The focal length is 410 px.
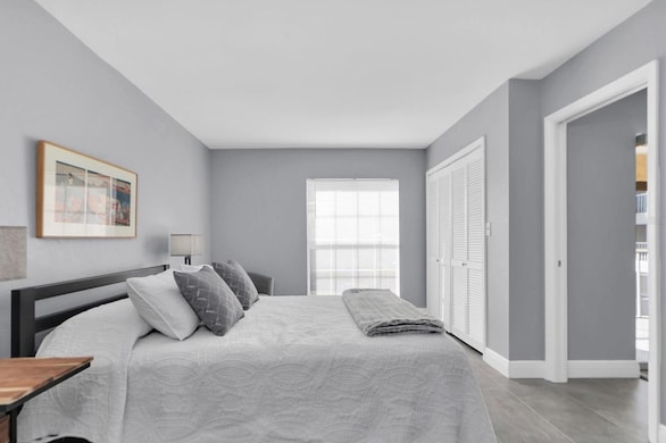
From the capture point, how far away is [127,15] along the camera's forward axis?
7.87 feet

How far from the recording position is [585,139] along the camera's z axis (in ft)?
11.8

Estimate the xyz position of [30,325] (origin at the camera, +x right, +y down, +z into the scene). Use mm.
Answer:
(-1542, 529, 2068)

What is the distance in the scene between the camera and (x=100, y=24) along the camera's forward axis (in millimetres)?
2500

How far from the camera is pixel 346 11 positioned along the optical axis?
95.4 inches

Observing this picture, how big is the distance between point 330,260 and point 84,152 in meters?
3.92

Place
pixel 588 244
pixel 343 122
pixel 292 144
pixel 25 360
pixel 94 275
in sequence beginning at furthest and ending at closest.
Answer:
pixel 292 144
pixel 343 122
pixel 588 244
pixel 94 275
pixel 25 360

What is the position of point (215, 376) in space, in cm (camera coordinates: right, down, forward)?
(-60, 79, 208)

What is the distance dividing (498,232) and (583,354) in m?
1.23

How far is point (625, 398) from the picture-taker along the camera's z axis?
3098 mm

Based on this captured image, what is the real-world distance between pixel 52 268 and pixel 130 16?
157 cm

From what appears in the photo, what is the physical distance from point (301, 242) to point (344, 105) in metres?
2.54

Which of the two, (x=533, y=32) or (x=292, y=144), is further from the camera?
(x=292, y=144)

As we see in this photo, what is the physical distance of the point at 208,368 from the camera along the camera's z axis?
208cm

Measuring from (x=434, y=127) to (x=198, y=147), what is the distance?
10.1ft

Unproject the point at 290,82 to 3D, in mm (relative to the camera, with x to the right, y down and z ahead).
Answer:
(-366, -1192, 3506)

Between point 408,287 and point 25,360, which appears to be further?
point 408,287

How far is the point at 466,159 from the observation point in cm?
459

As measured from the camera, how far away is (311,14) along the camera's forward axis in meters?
2.44

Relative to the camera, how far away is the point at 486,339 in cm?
403

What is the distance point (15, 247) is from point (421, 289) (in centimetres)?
540

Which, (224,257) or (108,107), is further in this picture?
(224,257)

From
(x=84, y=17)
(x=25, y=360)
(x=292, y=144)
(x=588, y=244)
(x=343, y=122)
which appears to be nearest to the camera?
(x=25, y=360)
